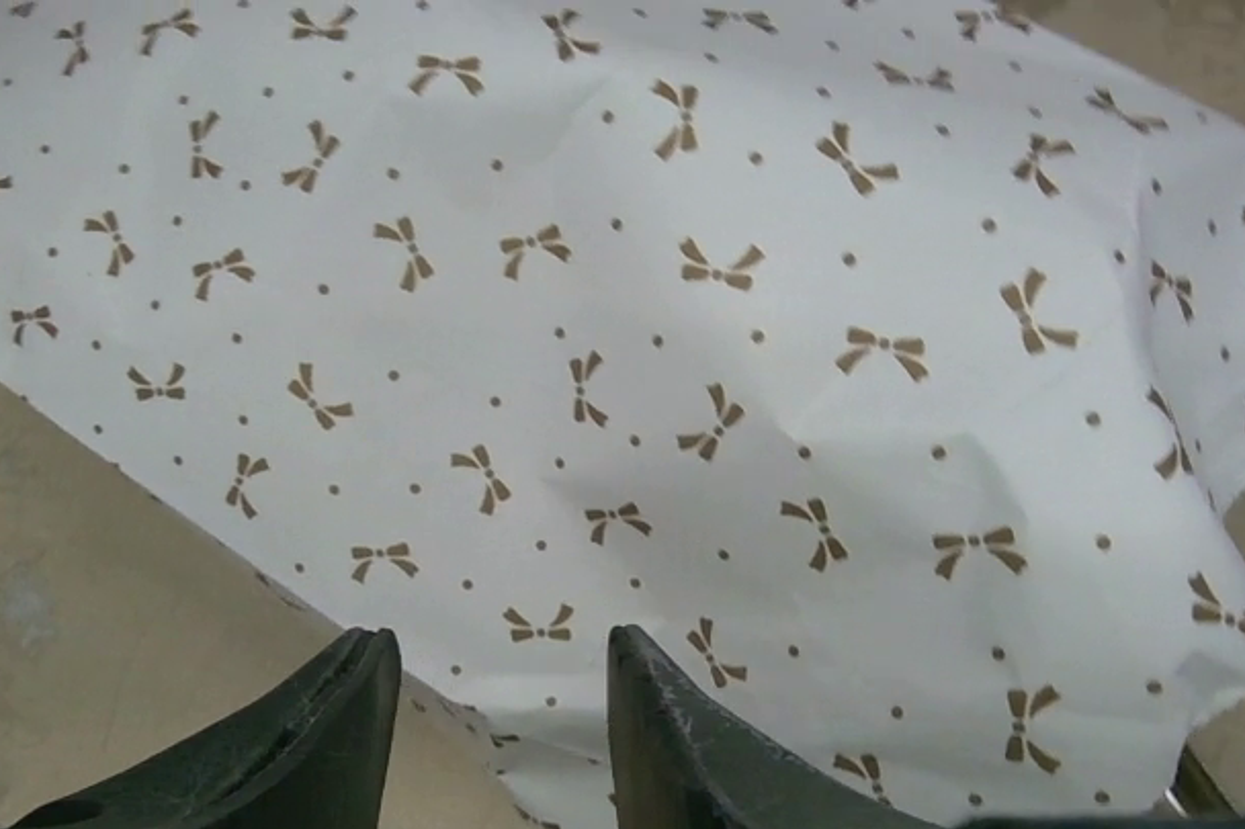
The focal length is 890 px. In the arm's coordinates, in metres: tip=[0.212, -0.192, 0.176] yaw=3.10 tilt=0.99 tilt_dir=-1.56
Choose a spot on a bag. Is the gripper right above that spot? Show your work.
Bag: pixel (687, 308)
Where the gripper would land: (536, 638)
Offset right in the image ≈ 0.035 m
Offset up in the image ≈ 0.071 m
Image right, in the arm's axes = (cos(yaw), sin(yaw)) = (cos(3.10), sin(3.10)) = (-0.999, 0.042)
Image up, in the arm's axes = (-sin(yaw), cos(yaw)) = (-0.042, -0.999)
Move = offset right × image right + offset up × image up = 0.035 × (-0.999, 0.042) + 0.071 × (-0.042, -0.999) = (-0.038, -0.069) m
New position = tip + move = (0.212, -0.192) + (-0.038, -0.069) = (0.174, -0.261) m
Distance to move = √((-0.038)² + (-0.069)²) = 0.079 m
Lined up (within 0.02 m)? 0.079 ≥ 0.02, so no
